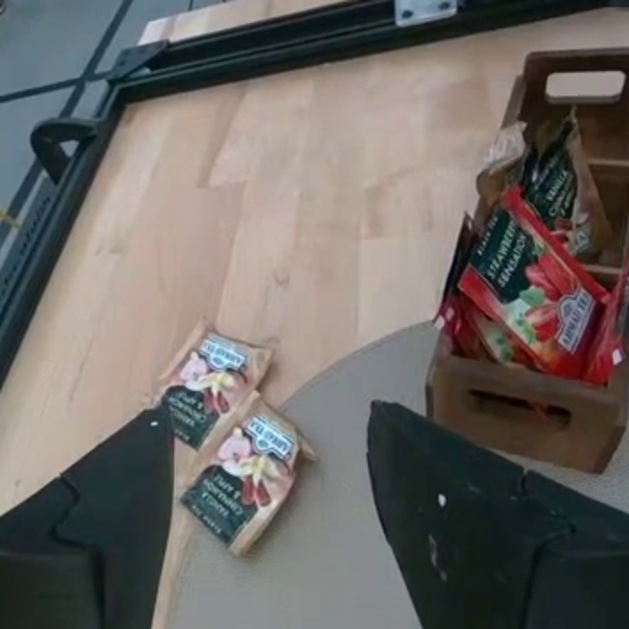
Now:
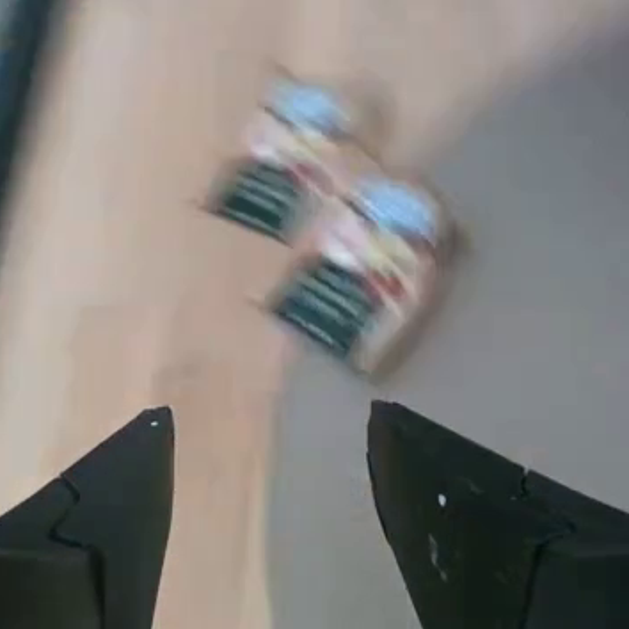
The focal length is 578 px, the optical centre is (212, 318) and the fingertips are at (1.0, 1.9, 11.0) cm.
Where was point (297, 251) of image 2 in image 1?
[203, 459]
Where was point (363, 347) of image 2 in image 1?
[238, 536]
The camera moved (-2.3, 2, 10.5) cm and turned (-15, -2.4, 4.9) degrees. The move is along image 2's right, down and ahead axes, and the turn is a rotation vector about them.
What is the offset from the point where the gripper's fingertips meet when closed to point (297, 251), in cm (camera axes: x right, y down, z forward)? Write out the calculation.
Same point in image 1: (203, 459)
Lens distortion: small
Without the rotation = (203, 459) rotated by (15, 2.4, -4.9) degrees = (233, 304)
Shift in x = 233 - 297 = -64 px
Pixels from centre = 233 - 212 = 21 px
Depth = (focal length * move right - pixels from centre * move ahead) / shift = (578 * (-2.3) - 21 * 10.5) / (-64) = (-1329.4 - 220.5) / (-64) = -1549.9 / (-64) = 24.2 cm
Right of the camera = (x - centre x) * depth / focal length = (297 - 212) * 24.2 / 578 = 3.6 cm
Down from the camera = (y - centre y) * depth / focal length = (251 - 318) * 24.2 / 578 = -2.8 cm
From the fingertips = (right, down, depth) - fingertips = (3.6, -2.8, 24.2) - (1.0, 1.9, 11.0) = (2.6, -4.7, 13.2) cm
Between the fingers? no
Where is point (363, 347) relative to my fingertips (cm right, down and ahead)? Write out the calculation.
Same point in image 1: (238, 536)
Lens distortion: small
Without the rotation = (238, 536) rotated by (15, 2.4, -4.9) degrees = (271, 372)
Shift in x = 271 - 363 = -92 px
Pixels from centre = 271 - 212 = 59 px
Depth = (focal length * move right - pixels from centre * move ahead) / shift = (578 * (-2.3) - 59 * 10.5) / (-92) = (-1329.4 - 619.5) / (-92) = -1948.9 / (-92) = 21.2 cm
Right of the camera = (x - centre x) * depth / focal length = (363 - 212) * 21.2 / 578 = 5.5 cm
Down from the camera = (y - centre y) * depth / focal length = (347 - 318) * 21.2 / 578 = 1.1 cm
From the fingertips = (right, down, depth) - fingertips = (5.5, 1.1, 21.2) - (1.0, 1.9, 11.0) = (4.5, -0.8, 10.2) cm
Between the fingers? no
